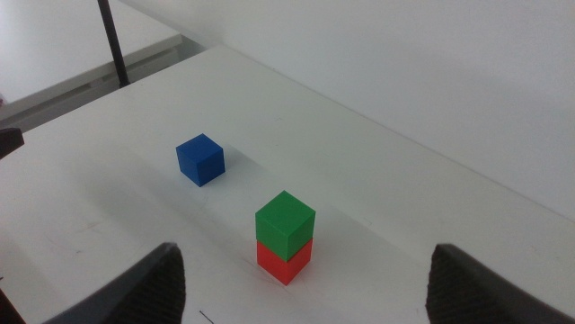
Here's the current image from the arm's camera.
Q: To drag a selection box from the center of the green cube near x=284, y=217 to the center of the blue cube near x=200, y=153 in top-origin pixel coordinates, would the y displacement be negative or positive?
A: negative
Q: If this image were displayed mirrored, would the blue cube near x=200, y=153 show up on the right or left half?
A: right
